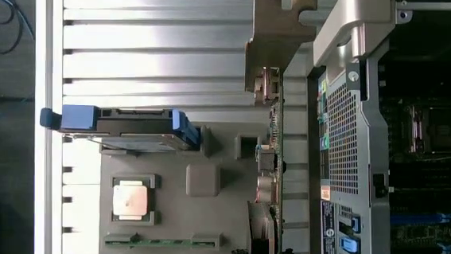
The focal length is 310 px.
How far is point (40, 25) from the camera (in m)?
0.427
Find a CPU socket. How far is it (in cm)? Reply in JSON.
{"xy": [439, 128], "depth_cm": 41.1}
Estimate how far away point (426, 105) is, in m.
0.413
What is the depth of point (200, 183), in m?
0.276
